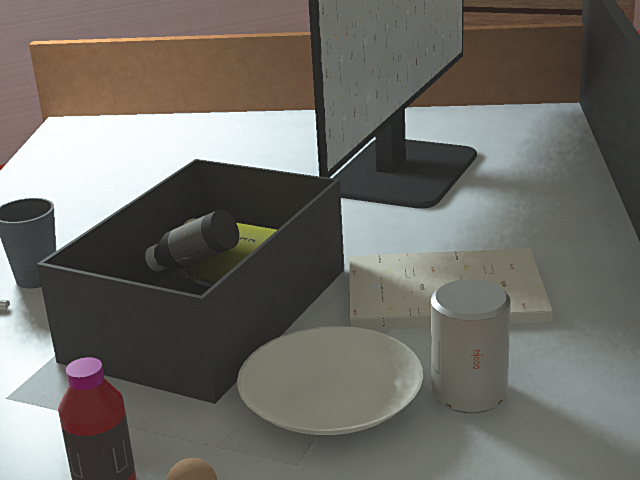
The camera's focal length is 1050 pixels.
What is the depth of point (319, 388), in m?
1.044
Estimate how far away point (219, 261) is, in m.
1.190
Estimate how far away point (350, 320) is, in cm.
114.3
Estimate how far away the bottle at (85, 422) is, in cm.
87.2
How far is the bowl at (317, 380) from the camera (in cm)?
101.6
